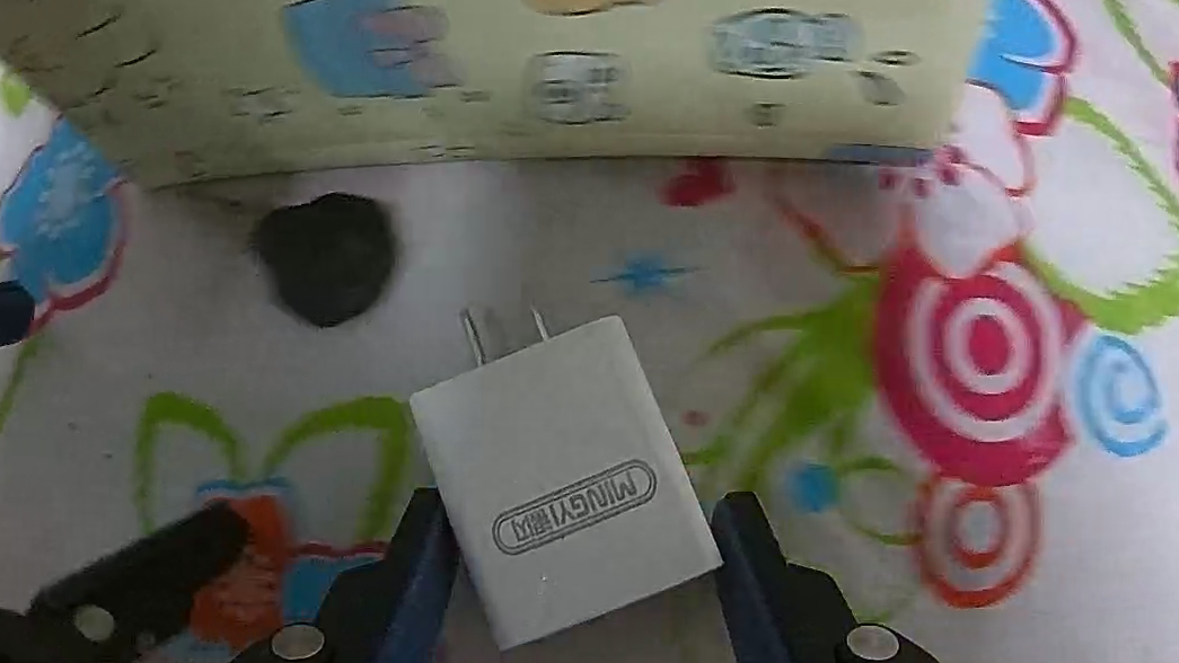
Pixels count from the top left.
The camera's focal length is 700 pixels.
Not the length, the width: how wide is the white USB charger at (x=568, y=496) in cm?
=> 3.7 cm
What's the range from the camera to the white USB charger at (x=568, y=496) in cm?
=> 10.7 cm
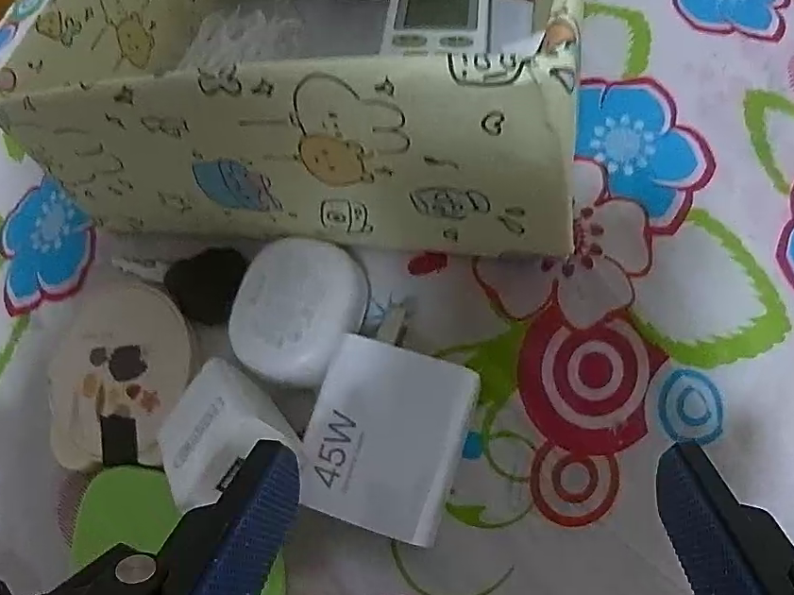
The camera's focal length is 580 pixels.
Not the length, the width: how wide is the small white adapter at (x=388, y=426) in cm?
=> 4.5 cm
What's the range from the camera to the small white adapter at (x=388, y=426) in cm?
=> 16.6 cm
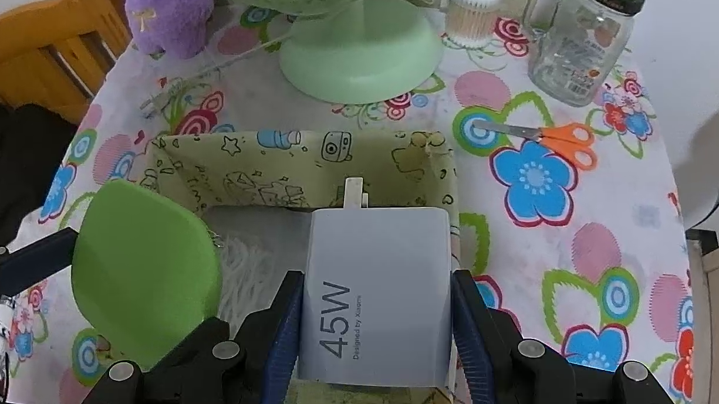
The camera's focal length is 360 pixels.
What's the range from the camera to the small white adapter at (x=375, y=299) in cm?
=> 10.1 cm
